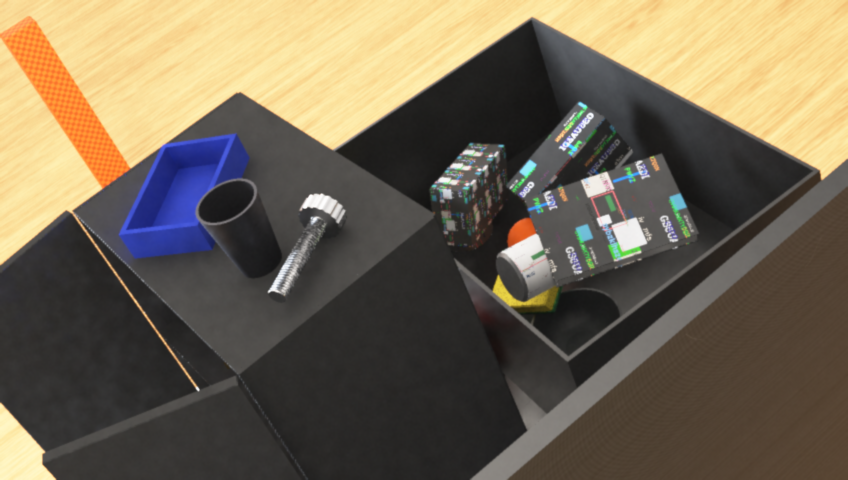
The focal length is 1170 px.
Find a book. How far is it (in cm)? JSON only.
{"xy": [611, 220], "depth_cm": 154.0}
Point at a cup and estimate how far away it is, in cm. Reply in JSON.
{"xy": [242, 231], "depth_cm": 117.9}
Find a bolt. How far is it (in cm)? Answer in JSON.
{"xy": [316, 226], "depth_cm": 121.2}
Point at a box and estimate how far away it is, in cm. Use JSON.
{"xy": [571, 154], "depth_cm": 167.4}
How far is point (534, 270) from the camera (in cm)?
153.5
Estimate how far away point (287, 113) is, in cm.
387.5
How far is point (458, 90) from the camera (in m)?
1.843
